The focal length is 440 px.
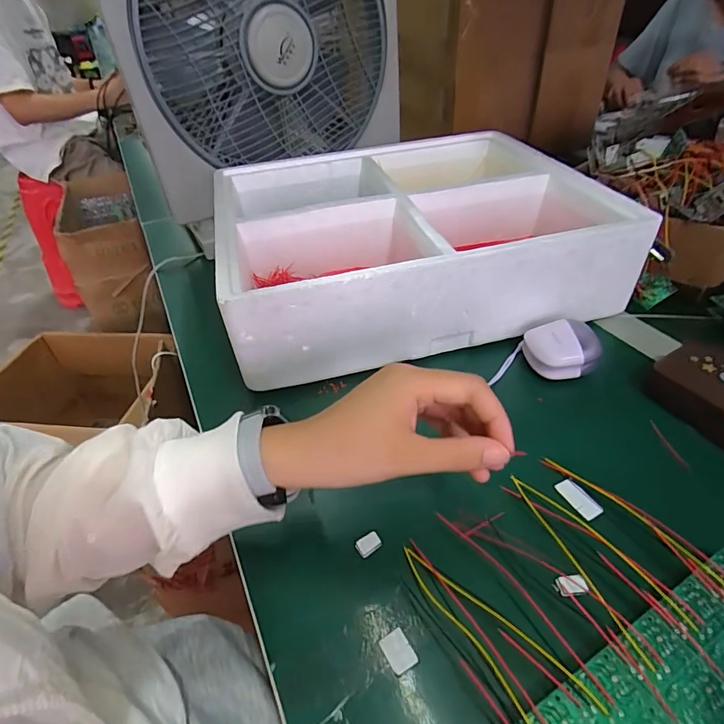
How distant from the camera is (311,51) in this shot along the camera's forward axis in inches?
21.85

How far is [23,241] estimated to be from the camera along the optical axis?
2.296 m

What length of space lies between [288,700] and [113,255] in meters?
1.195

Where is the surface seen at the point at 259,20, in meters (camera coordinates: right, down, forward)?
(-0.121, -0.402, 0.518)

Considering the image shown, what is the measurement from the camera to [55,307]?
6.061 ft

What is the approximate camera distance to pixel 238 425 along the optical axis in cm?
26.1

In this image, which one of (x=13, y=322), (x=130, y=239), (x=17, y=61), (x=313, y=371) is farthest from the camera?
(x=13, y=322)

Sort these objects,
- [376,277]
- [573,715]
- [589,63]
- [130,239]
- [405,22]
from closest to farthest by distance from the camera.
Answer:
[573,715] < [376,277] < [405,22] < [589,63] < [130,239]

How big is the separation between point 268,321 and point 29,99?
1.605 m

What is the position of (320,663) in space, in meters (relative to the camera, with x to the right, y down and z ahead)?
(-0.023, 0.169, 0.246)

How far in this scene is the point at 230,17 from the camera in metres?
0.520

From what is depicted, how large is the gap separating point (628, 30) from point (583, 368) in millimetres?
1254

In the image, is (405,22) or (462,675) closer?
(462,675)

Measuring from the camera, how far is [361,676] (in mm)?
240

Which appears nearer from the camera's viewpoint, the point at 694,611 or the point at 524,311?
the point at 694,611

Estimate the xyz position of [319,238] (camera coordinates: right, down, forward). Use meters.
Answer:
(-0.046, -0.133, 0.474)

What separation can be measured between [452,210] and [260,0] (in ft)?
1.086

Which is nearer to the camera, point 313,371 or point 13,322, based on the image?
point 313,371

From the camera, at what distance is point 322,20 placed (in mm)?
558

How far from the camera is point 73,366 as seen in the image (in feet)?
3.911

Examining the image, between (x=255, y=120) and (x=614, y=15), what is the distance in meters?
0.643

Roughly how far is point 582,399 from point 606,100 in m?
1.048

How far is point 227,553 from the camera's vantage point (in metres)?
0.590
